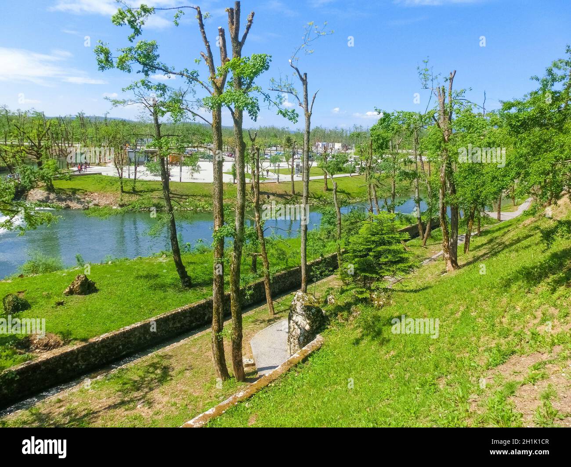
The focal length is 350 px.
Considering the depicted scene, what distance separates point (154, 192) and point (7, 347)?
157 ft

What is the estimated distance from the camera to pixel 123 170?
79.4 metres

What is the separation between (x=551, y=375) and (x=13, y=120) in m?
84.0

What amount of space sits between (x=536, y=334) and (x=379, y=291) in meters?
7.38

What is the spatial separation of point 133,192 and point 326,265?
38.4 m

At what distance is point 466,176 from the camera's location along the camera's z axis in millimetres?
16891

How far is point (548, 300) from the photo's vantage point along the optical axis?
945 centimetres

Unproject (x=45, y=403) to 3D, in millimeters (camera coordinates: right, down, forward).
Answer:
(-9120, 6470, 13281)

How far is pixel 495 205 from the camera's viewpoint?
48312 millimetres

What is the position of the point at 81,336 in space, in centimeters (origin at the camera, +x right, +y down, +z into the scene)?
(-956, 487, 1639)

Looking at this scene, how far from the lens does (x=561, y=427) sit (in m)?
5.63

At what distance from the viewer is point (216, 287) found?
12.9 m

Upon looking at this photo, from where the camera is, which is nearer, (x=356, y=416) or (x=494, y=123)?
(x=356, y=416)

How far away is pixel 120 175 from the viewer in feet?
195

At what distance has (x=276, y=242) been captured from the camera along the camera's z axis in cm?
2264

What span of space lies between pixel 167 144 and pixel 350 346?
9.50 m

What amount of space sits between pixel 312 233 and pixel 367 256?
12798 mm

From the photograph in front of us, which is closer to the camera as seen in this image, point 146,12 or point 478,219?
point 146,12

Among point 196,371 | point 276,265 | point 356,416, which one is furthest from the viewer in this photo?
point 276,265

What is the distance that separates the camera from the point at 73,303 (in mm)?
19125

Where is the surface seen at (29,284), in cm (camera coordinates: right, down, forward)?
(-1513, 301, 2059)

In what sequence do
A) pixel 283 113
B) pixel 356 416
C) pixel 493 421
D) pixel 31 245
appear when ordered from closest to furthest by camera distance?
pixel 493 421 → pixel 356 416 → pixel 283 113 → pixel 31 245

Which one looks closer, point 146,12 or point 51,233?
point 146,12
